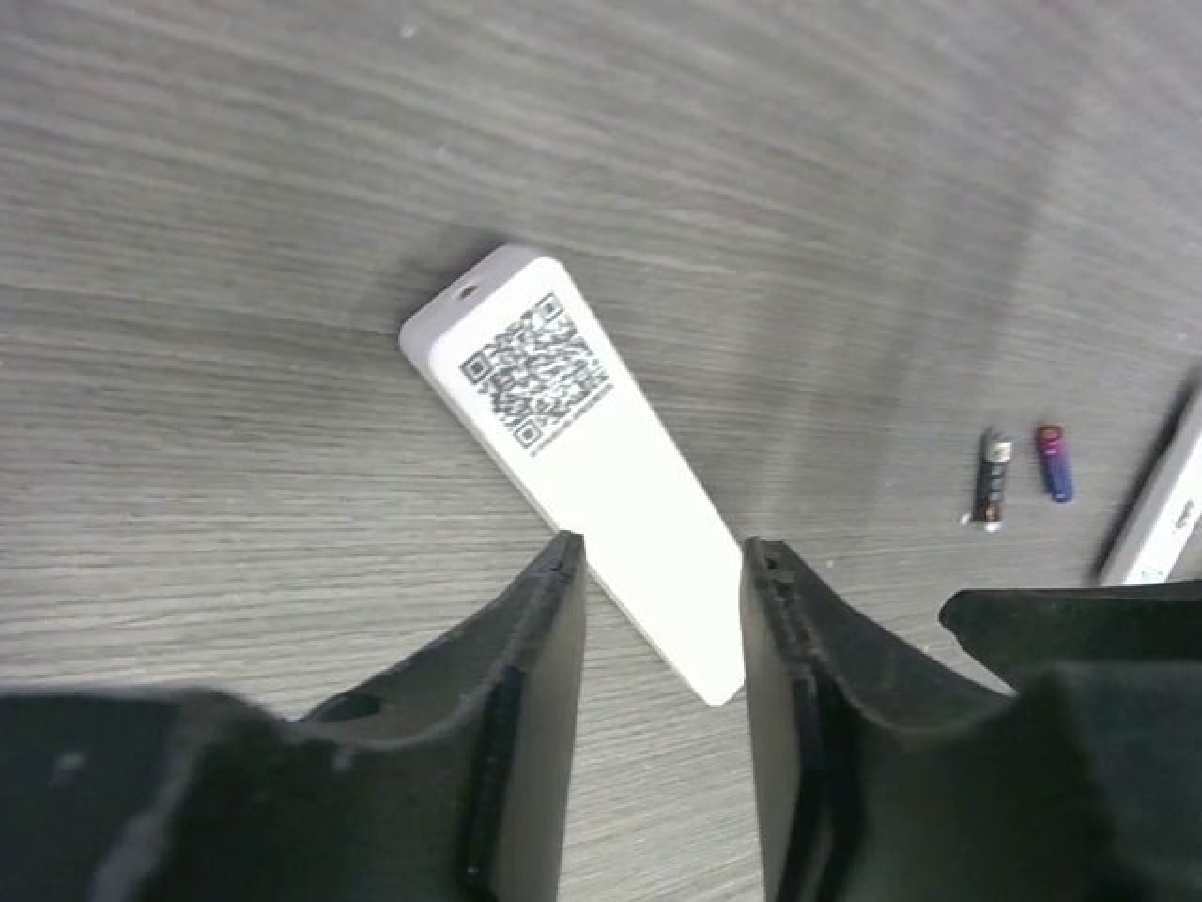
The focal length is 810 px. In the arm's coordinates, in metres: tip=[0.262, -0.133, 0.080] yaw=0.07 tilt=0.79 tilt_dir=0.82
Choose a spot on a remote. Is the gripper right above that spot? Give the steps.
Remote: at (506, 342)
Going straight down, the gripper lands at: (551, 473)
Offset right in the picture ~ -0.009 m
Offset up in the picture ~ 0.033 m
Picture right, in the arm's axes = (cos(yaw), sin(yaw)) = (cos(0.07), sin(0.07)) = (0.998, 0.070)
Picture up, in the arm's axes = (-sin(yaw), cos(yaw)) = (-0.070, 0.998)
Move = offset right * picture right + offset up * picture up = -0.009 * (0.998, 0.070) + 0.033 * (-0.070, 0.998) = (-0.011, 0.032) m
New position = tip + move = (0.262, -0.133) + (-0.011, 0.032) = (0.251, -0.101) m
Distance to move = sqrt((-0.011)**2 + 0.032**2) = 0.034 m
Lined up (within 0.02 m)? 0.034 >= 0.02, so no
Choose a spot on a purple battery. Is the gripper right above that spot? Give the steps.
Purple battery: at (1047, 440)
Going straight down, the gripper lands at: (551, 473)
Offset right in the picture ~ 0.245 m
Offset up in the picture ~ -0.049 m, after correcting for the viewing angle (in raw pixels, the point is above the landing spot)
Picture right, in the arm's axes = (cos(yaw), sin(yaw)) = (cos(0.07), sin(0.07)) = (0.998, 0.070)
Picture up, in the arm's axes = (-sin(yaw), cos(yaw)) = (-0.070, 0.998)
Move = offset right * picture right + offset up * picture up = 0.245 * (0.998, 0.070) + (-0.049) * (-0.070, 0.998) = (0.248, -0.032) m
New position = tip + move = (0.262, -0.133) + (0.248, -0.032) = (0.510, -0.165) m
Distance to move = sqrt(0.248**2 + (-0.032)**2) = 0.250 m
Lined up (within 0.02 m)? 0.250 >= 0.02, so no
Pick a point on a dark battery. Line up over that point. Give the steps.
Dark battery: at (998, 446)
Going straight down, the gripper lands at: (551, 473)
Offset right in the picture ~ 0.205 m
Offset up in the picture ~ -0.042 m, after correcting for the viewing angle (in raw pixels, the point is above the landing spot)
Picture right, in the arm's axes = (cos(yaw), sin(yaw)) = (cos(0.07), sin(0.07)) = (0.998, 0.070)
Picture up, in the arm's axes = (-sin(yaw), cos(yaw)) = (-0.070, 0.998)
Move = offset right * picture right + offset up * picture up = 0.205 * (0.998, 0.070) + (-0.042) * (-0.070, 0.998) = (0.208, -0.028) m
New position = tip + move = (0.262, -0.133) + (0.208, -0.028) = (0.470, -0.161) m
Distance to move = sqrt(0.208**2 + (-0.028)**2) = 0.210 m
Already lined up (within 0.02 m)? 0.210 >= 0.02, so no
